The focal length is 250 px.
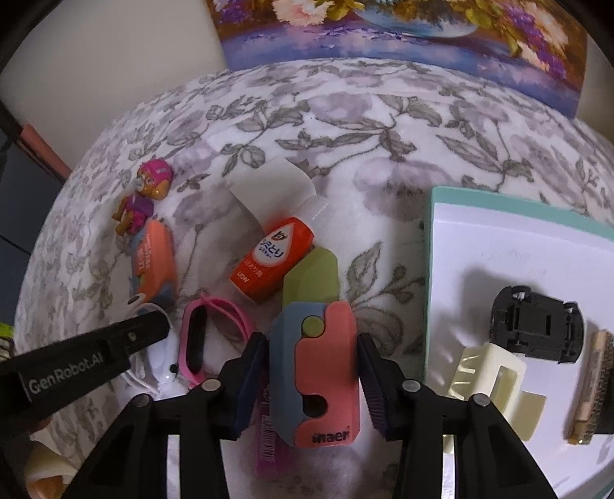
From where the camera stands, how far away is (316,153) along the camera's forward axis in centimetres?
18.5

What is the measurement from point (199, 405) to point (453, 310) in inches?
4.94

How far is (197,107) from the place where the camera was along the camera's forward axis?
293 mm

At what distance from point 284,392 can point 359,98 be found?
237mm

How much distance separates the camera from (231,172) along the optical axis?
198 mm

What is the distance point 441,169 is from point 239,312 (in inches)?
6.63

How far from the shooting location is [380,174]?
6.42 inches

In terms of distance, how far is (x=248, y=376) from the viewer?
79 mm

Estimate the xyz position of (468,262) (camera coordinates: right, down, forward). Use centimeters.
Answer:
(9.4, 0.5, 12.1)

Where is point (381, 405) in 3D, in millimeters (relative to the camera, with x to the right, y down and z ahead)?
(25, 51, 67)

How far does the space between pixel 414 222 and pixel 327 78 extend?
0.22 meters

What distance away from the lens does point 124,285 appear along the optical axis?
0.17 m

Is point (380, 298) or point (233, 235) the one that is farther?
point (233, 235)

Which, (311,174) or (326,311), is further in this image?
(311,174)

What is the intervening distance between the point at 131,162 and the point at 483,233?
0.41m

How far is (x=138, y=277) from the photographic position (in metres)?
0.15

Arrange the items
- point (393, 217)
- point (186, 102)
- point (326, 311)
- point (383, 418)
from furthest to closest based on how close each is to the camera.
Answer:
point (186, 102) → point (393, 217) → point (326, 311) → point (383, 418)

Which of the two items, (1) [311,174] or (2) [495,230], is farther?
(1) [311,174]

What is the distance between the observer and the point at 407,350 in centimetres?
11.2

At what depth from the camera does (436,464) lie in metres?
0.04

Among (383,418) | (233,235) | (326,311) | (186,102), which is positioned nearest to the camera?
(383,418)

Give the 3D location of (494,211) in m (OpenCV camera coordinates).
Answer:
(0.112, -0.026, 0.115)

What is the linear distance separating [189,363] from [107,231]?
0.697 feet
